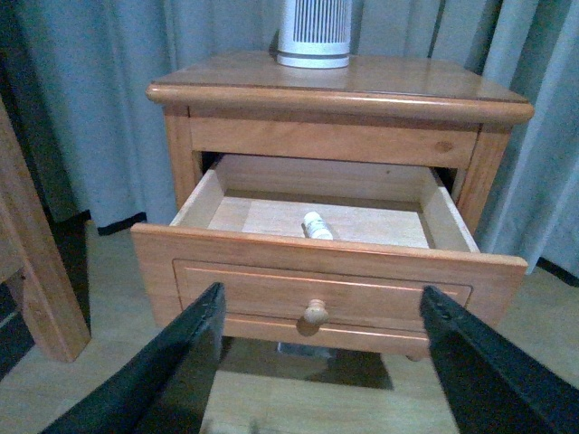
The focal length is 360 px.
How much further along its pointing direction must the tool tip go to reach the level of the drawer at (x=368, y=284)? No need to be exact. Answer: About 20 centimeters along the axis.
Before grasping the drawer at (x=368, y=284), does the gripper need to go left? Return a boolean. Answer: false
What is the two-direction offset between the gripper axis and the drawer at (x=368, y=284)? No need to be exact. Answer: Go 7 centimeters to the right and 16 centimeters down.
